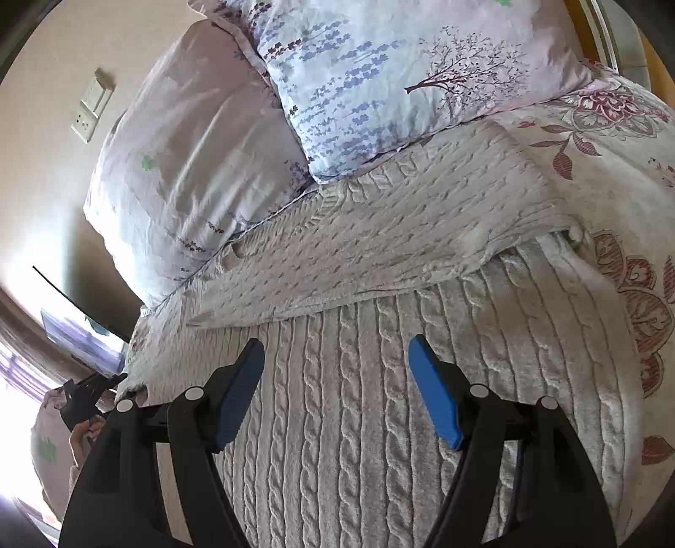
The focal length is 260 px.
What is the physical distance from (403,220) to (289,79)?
0.719ft

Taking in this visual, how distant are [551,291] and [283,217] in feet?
1.014

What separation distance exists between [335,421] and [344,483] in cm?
3.9

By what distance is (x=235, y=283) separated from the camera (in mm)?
306

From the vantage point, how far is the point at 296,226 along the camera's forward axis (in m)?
0.296

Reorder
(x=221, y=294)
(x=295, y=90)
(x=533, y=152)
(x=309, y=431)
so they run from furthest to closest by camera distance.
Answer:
(x=221, y=294)
(x=295, y=90)
(x=533, y=152)
(x=309, y=431)

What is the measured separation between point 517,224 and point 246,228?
1.148 feet

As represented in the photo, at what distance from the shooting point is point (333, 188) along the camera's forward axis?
28.6 centimetres

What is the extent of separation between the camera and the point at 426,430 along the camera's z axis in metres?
0.101

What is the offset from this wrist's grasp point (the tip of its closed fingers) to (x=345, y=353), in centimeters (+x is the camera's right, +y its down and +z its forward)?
(0.4, 1.3, 2.9)

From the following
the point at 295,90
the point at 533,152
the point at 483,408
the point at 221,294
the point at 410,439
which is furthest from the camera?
the point at 221,294

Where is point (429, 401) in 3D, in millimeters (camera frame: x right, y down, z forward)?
(34, 46, 82)

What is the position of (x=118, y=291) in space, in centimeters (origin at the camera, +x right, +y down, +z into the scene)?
(-79.5, 6.3, 69.5)

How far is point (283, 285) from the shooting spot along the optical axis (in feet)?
0.787

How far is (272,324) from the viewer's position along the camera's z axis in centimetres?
21.7

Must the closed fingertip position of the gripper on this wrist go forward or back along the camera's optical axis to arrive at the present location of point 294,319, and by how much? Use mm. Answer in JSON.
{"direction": "forward", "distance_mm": 75}

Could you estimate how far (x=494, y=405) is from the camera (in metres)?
0.061

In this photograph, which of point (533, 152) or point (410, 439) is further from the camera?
point (533, 152)

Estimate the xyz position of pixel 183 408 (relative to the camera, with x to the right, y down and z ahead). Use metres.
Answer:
(-0.047, 0.041, 0.062)

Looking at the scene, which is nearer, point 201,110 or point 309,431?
point 309,431

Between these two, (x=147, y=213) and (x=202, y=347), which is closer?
(x=202, y=347)

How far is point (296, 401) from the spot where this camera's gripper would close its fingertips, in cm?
6.1

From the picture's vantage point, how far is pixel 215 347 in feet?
0.825

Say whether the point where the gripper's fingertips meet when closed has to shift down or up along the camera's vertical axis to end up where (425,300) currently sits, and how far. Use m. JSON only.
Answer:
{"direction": "up", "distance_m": 0.021}

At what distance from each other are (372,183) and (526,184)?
6.14 inches

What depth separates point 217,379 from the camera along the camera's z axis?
0.264 ft

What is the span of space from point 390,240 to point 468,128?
0.464 ft
